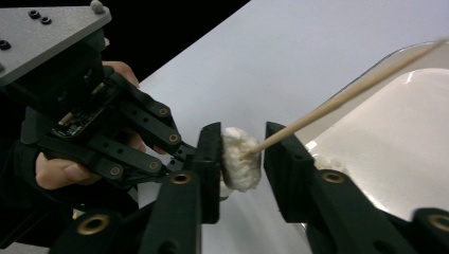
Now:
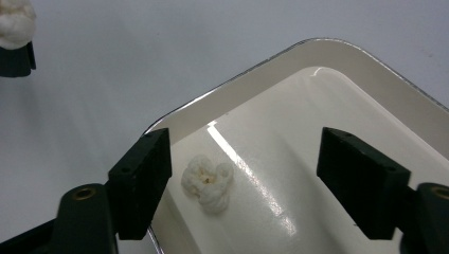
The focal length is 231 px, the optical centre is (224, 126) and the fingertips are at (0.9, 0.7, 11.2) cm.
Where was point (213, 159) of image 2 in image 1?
[326, 156]
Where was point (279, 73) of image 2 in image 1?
[371, 87]
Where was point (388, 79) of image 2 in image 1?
out of view
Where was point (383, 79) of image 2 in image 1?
out of view
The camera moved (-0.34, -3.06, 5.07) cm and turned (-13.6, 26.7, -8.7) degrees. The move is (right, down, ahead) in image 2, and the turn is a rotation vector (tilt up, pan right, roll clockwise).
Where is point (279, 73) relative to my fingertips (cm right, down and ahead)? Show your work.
Same point in image 1: (371, 87)
Lens distortion: small
With the camera's turn undone = (371, 87) rotated by (13.6, -26.7, 8.7) degrees = (259, 51)
Disparity in y = 51 - 73 = -22 px
Pixels from centre = 51 - 126 = -75 px
Depth = (focal length · move down - pixels from centre · move ahead) / disparity = (231 · (-3.06) - (-75) · 5.07) / (-22) = (-706.86 - (-380.25)) / (-22) = -326.61 / (-22) = 14.8 cm
Right of the camera = (x - centre x) · depth / focal length = (279 - 224) · 14.8 / 231 = 3.5 cm
Down from the camera = (y - centre y) · depth / focal length = (73 - 126) · 14.8 / 231 = -3.4 cm
Offset = (right, down, depth) - fingertips = (3.5, -3.4, 14.8) - (0.9, 0.7, 11.2) = (2.6, -4.1, 3.6) cm
Is that point where the fingertips would close? no
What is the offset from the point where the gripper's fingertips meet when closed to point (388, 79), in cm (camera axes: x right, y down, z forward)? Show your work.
Same point in image 1: out of view, so can't triangulate
Depth ≈ 12.9 cm
Right of the camera = (x - centre x) · depth / focal length = (388 - 224) · 12.9 / 231 = 9.2 cm
Down from the camera = (y - centre y) · depth / focal length = (79 - 126) · 12.9 / 231 = -2.6 cm
Offset = (right, down, depth) - fingertips = (9.2, -2.6, 12.9) - (0.9, 0.7, 11.2) = (8.3, -3.3, 1.7) cm
Is that point where the fingertips would close? no
